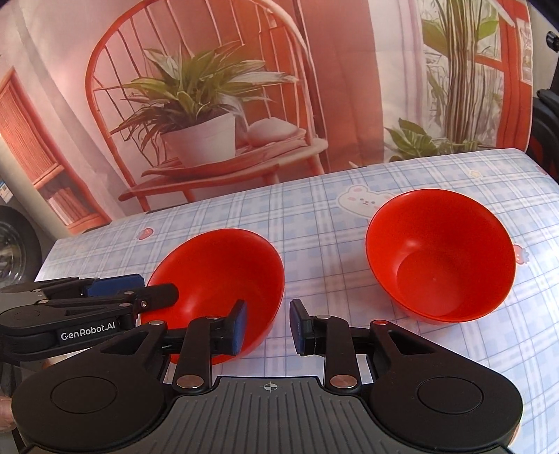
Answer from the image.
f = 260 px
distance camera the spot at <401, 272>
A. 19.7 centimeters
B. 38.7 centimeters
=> A
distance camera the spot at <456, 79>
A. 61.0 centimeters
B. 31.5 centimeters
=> B
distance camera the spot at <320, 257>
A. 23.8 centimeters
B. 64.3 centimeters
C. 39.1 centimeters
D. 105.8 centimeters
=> A
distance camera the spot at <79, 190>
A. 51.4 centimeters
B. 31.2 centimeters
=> A
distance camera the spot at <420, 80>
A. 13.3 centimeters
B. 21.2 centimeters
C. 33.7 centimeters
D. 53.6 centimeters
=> C
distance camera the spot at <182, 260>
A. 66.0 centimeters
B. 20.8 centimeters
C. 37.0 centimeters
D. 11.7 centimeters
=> B
